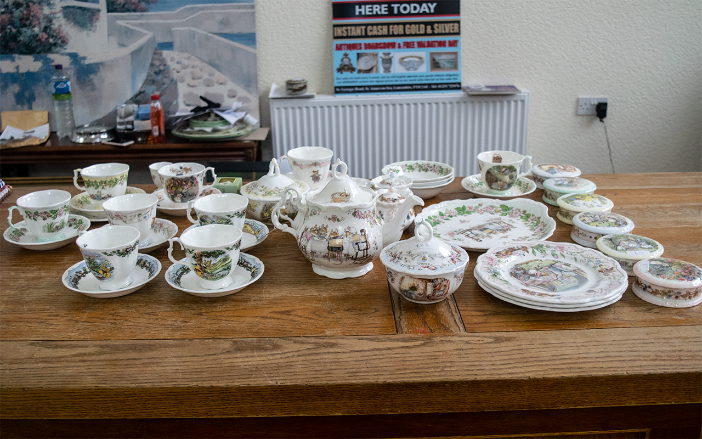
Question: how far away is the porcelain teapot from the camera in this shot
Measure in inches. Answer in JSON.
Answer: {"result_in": 43.3}

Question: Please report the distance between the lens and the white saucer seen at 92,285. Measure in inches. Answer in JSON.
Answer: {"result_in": 43.8}

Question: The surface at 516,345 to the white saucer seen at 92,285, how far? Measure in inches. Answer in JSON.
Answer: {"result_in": 23.7}

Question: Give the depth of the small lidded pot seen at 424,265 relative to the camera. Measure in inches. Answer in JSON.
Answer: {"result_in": 40.7}

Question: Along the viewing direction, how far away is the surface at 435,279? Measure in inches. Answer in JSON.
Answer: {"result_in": 40.4}

